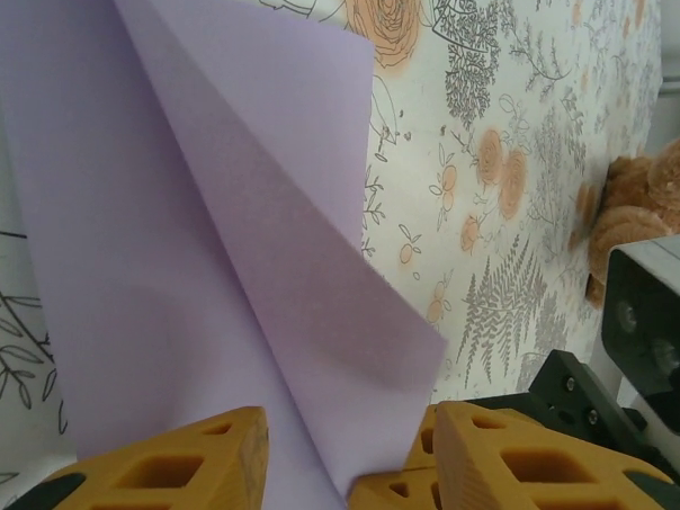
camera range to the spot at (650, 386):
5.1 inches
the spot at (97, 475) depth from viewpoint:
2.5 inches
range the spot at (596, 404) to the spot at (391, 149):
4.5 inches
